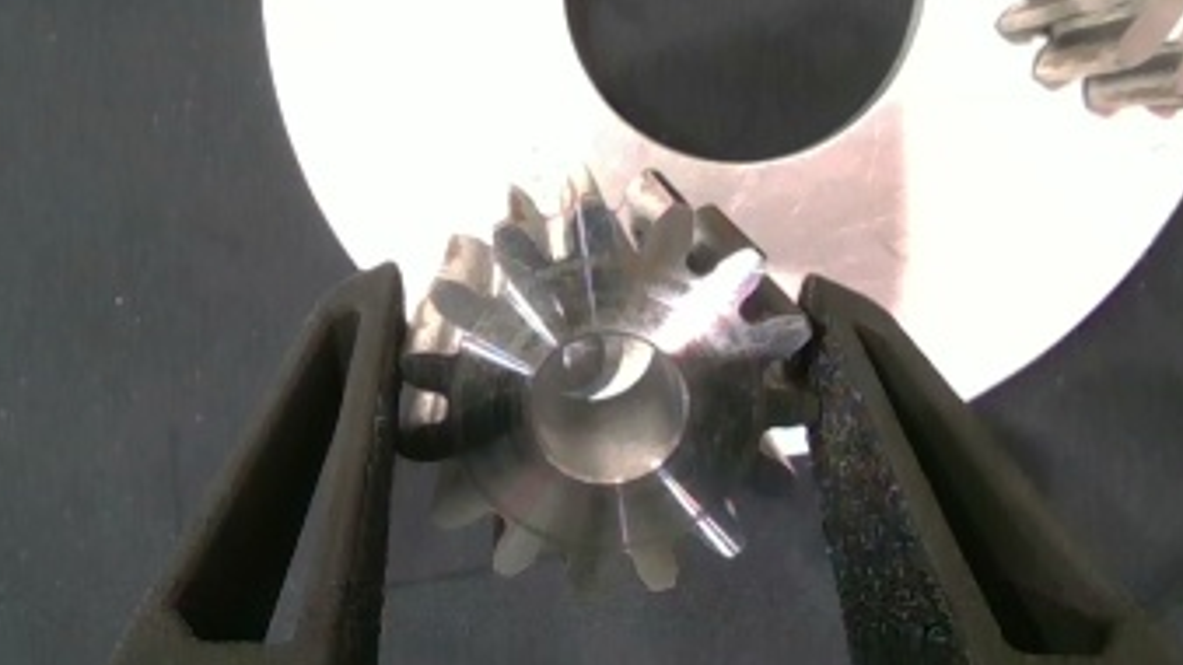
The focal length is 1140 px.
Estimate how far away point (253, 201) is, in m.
0.175
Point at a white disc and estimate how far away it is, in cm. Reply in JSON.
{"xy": [981, 201], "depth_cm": 16.3}
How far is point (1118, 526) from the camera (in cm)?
17.7
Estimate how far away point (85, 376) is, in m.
0.182
